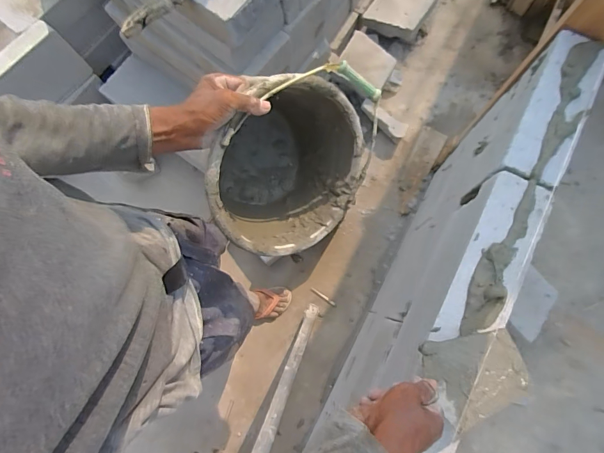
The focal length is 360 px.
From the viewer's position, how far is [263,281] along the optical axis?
1438 mm

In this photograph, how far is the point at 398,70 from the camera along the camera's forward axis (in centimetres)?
155.4

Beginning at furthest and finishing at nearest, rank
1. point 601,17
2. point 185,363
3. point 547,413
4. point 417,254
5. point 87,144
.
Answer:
point 547,413, point 417,254, point 601,17, point 185,363, point 87,144

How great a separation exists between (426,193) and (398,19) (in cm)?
71.5

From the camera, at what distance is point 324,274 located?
1411 mm

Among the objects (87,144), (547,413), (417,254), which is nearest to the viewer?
(87,144)

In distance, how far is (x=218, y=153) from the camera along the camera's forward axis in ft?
1.661

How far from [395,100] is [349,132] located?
41.24 inches

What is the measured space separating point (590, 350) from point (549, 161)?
109.8cm

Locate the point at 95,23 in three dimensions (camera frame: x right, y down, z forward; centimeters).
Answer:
(-73.2, -72.3, 134.2)

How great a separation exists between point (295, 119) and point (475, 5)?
1.518 m

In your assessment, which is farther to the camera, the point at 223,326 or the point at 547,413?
the point at 547,413

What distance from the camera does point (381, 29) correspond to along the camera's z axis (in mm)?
1485

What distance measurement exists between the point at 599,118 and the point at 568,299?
78.4cm

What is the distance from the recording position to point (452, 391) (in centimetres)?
47.6

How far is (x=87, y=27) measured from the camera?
53.14 inches

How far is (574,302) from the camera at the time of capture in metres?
1.357

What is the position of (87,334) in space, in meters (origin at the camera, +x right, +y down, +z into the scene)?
(-0.152, 0.077, 0.268)

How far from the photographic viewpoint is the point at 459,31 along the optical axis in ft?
5.234

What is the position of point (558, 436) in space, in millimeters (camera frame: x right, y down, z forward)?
(947, 773, 1288)

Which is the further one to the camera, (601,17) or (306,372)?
(306,372)

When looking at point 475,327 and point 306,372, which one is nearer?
point 475,327

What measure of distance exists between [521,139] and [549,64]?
0.532 feet
